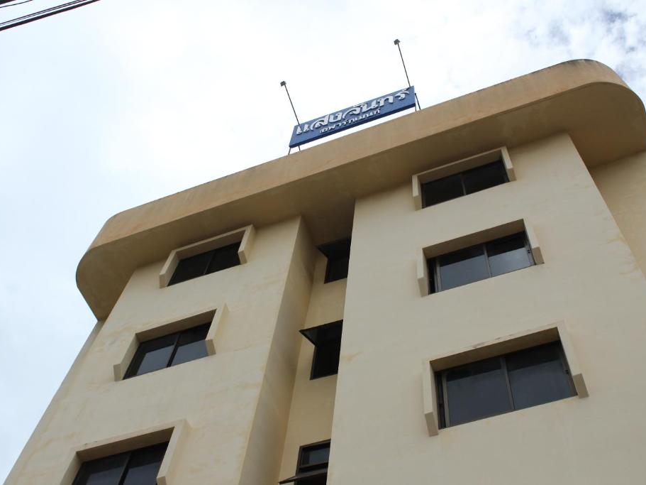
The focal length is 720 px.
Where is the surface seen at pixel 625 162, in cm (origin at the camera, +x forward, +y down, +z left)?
(1447, -159, -602)

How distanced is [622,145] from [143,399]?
1032cm

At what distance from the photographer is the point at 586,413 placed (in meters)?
8.09

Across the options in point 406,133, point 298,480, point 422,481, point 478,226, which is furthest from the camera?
point 406,133

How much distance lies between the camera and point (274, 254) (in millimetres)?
14683

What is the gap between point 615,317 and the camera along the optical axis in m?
9.26

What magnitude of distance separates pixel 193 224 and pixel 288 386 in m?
5.16

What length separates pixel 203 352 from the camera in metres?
12.6

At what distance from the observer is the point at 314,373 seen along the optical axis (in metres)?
12.6

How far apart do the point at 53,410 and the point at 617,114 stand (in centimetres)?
1226

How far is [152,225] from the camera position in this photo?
1607 cm

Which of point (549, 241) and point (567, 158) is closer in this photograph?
point (549, 241)

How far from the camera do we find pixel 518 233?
12024 mm

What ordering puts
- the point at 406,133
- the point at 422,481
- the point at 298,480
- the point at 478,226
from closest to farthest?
the point at 422,481, the point at 298,480, the point at 478,226, the point at 406,133

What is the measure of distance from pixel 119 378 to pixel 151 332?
1244 millimetres

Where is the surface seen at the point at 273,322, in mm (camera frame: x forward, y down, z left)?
(12497, 1373, 859)

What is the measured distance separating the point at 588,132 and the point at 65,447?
1112cm

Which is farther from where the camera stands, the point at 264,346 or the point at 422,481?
the point at 264,346

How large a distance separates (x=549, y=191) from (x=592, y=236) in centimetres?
184

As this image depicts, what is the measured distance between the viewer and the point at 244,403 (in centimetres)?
1081

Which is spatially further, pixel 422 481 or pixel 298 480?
pixel 298 480

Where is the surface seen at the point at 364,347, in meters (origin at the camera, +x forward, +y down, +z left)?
(10.73, 1.55, -0.62)

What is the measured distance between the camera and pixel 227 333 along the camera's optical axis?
12.6 metres
